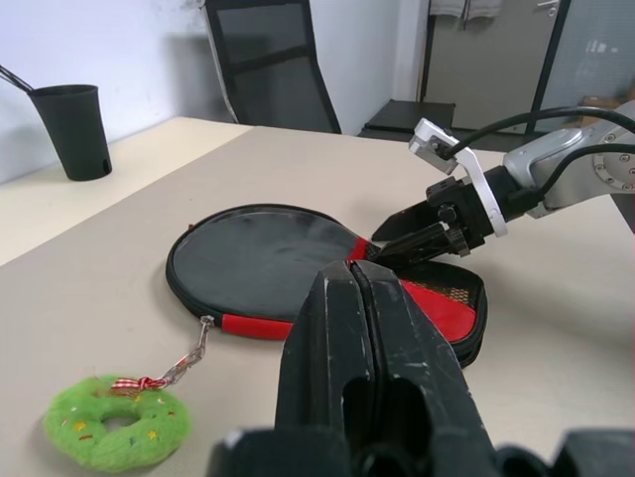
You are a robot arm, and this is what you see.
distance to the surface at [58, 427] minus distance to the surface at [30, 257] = -18.5 centimeters
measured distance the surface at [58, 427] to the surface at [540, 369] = 29.8 centimeters
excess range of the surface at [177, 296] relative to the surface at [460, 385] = 26.3 centimeters
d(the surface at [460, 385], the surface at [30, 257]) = 46.1 centimeters
